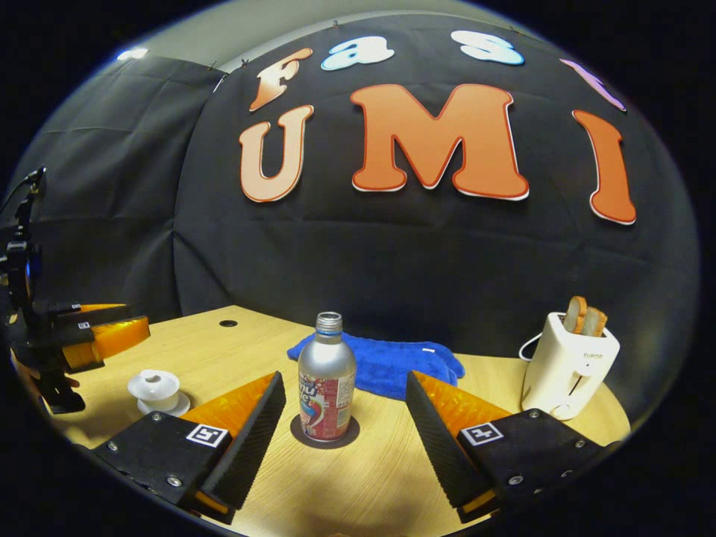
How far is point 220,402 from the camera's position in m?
0.088

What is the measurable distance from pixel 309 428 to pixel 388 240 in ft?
1.309

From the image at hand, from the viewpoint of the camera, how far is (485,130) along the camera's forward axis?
0.337 m

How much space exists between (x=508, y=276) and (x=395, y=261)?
0.231 m

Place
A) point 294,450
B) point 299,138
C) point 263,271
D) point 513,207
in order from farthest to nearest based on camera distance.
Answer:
point 263,271
point 299,138
point 513,207
point 294,450

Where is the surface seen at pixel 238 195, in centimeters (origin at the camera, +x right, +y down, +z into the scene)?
(-37.0, -26.2, 64.9)

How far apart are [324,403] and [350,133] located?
0.569 m

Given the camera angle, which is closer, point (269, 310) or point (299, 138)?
point (299, 138)

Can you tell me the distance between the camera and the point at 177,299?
0.810 meters

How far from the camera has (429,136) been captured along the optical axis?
0.391 metres

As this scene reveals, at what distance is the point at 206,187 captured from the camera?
0.716 metres

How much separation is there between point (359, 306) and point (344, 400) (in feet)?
1.088

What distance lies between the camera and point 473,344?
45.6 centimetres

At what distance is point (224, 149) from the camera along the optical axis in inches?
26.24

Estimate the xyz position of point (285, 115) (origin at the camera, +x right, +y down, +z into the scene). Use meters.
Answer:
(-0.202, -0.513, 0.539)

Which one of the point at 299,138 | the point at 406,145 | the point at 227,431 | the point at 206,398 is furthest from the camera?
the point at 299,138

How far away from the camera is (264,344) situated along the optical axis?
48.7cm

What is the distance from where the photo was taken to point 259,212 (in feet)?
2.030

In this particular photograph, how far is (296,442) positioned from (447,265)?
419mm

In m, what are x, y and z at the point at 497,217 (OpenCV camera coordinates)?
(0.254, -0.106, 0.373)

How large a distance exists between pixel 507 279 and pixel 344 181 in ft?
1.334

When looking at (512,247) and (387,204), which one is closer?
(512,247)

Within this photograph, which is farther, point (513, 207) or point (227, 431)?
point (513, 207)
